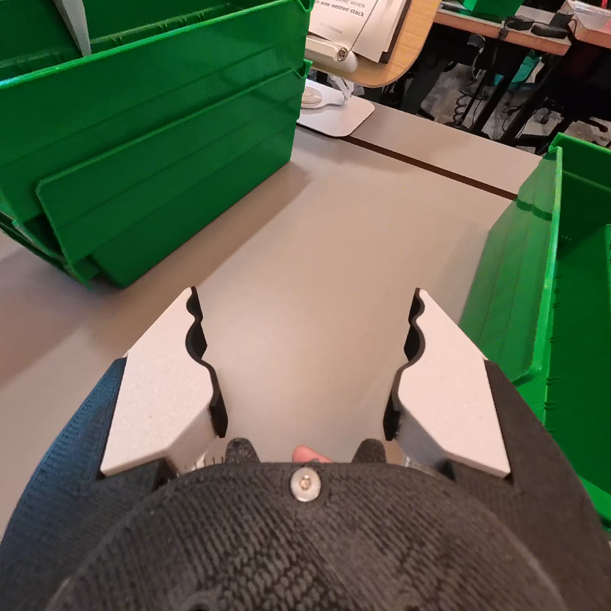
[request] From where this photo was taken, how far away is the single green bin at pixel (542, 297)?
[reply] 13 cm
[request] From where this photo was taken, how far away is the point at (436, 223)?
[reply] 32 cm
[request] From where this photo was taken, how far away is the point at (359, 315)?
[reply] 23 cm
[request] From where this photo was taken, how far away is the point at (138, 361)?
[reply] 8 cm
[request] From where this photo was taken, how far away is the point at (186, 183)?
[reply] 21 cm
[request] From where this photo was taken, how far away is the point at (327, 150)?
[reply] 38 cm
